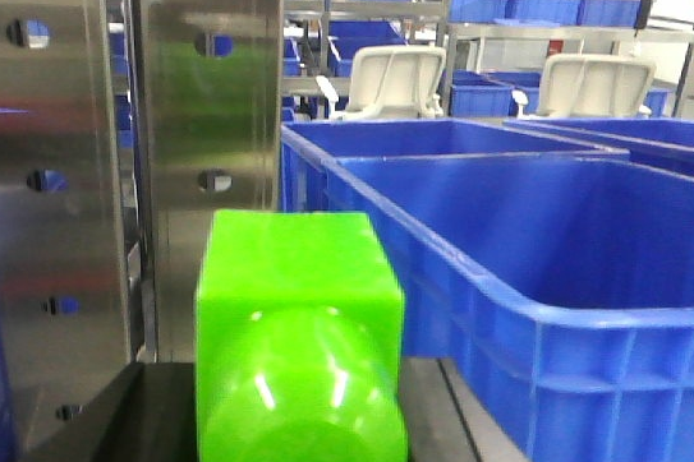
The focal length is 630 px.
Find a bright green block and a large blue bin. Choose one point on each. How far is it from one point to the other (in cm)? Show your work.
Bright green block: at (303, 438), depth ≈ 7.9 cm
Large blue bin: at (551, 269), depth ≈ 67.0 cm
Difference in the image plane ≈ 28.7 cm
Depth difference = 67.0 − 7.9 = 59.1 cm
Total distance = √(difference in the image plane² + depth difference²) = √(28.7² + 59.1²) = 65.7 cm
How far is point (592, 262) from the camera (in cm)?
65.5
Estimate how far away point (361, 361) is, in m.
0.08
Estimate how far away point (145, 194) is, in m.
0.23
